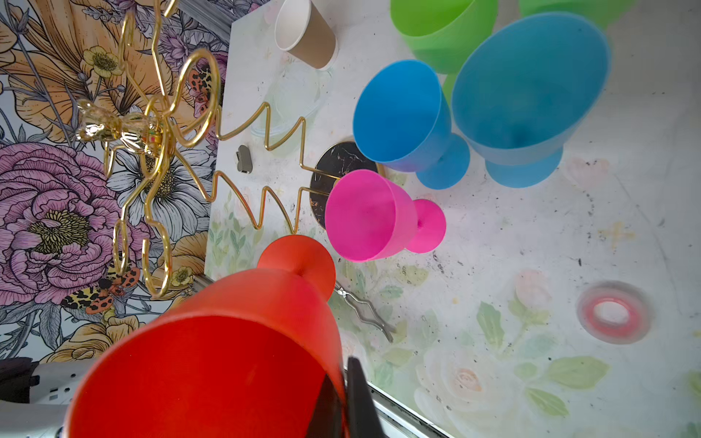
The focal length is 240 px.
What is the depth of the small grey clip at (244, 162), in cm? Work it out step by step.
Actual size ~ 6.9 cm
Edge pixels: (243, 145), (245, 172)
Size in the image = sqrt((245 - 243)**2 + (172 - 145)**2) = 27 px
Depth = focal length * actual size / size in the image = 240 * 6.9 / 27 = 61.3 cm
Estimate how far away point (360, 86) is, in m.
0.437
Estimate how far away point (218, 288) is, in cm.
8.9
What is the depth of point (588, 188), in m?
0.260
